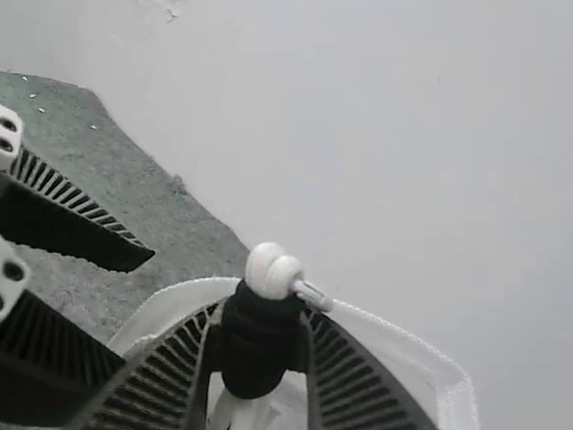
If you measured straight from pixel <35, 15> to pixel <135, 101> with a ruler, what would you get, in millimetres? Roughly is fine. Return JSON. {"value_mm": 244}
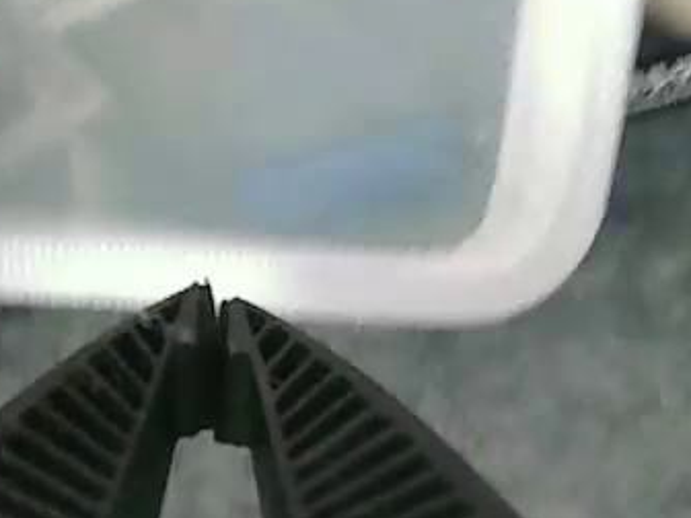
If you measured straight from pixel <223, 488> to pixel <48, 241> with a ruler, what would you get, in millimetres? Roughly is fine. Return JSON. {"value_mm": 61}
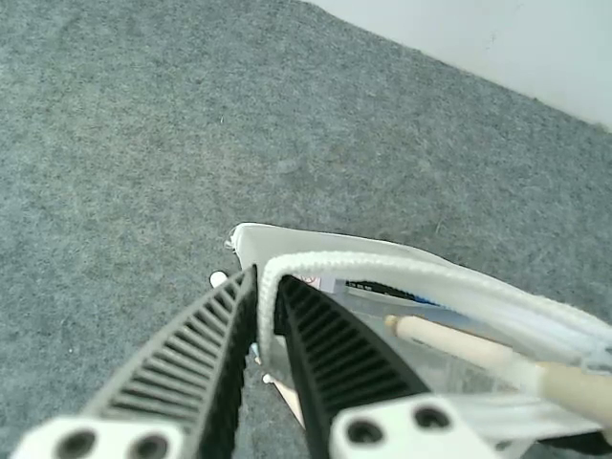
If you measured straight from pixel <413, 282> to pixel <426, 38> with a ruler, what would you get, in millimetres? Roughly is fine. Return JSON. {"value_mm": 345}
